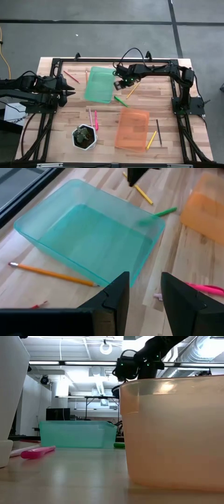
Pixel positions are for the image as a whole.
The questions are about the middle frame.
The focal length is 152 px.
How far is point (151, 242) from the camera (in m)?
0.381
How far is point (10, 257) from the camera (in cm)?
31.6
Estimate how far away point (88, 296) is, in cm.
29.9
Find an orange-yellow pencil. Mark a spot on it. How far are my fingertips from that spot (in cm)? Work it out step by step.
Where the fingertips would meet: at (148, 279), depth: about 11.0 cm
Orange-yellow pencil: at (53, 274), depth: about 30.8 cm
Ahead = object depth - fingertip depth = 30.8 - 11.0 = 19.8 cm
Right of the fingertips: about -17.4 cm
Down from the fingertips: about 2.6 cm
Straight-line distance = sqrt(ahead^2 + right^2 + down^2) = sqrt(19.8^2 + (-17.4)^2 + 2.6^2) = 26.5 cm
